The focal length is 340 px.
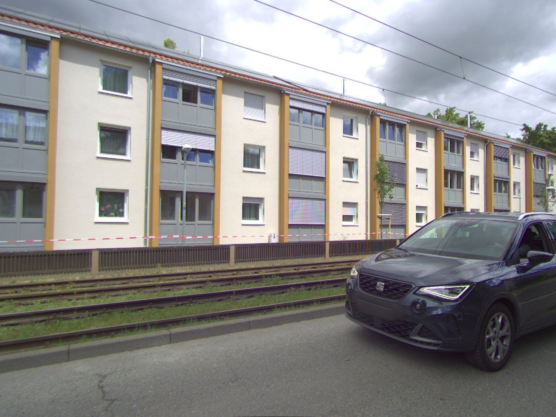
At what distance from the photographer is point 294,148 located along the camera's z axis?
18738 mm

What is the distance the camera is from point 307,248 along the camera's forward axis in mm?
12860

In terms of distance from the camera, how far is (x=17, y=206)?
12.6m

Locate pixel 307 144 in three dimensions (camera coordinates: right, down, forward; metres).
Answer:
(1.65, -3.45, 19.13)

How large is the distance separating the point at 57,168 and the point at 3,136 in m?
1.95

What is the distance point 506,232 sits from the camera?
4555 millimetres

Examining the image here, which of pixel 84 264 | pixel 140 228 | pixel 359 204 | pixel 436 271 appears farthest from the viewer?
pixel 359 204

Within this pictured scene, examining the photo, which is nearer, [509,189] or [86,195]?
[86,195]

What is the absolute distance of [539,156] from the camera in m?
33.8

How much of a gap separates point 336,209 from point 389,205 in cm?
520

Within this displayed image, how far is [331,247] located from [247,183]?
249 inches

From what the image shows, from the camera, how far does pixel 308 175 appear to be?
19.4m

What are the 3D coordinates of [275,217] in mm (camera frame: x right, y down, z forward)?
(-169, 442, 18595)

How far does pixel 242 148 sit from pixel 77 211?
826cm

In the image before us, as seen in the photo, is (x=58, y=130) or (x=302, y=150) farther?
(x=302, y=150)

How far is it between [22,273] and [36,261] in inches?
15.2

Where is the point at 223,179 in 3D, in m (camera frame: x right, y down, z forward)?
(-2.72, -1.41, 17.13)

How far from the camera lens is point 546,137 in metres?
39.4

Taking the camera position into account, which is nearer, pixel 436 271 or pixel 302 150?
pixel 436 271

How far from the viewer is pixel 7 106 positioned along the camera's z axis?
12522mm

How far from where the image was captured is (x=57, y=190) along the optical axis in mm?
13535

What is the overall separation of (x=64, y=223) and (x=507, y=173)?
3321 centimetres

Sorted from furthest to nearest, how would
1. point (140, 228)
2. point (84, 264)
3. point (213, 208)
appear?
point (213, 208) > point (140, 228) > point (84, 264)
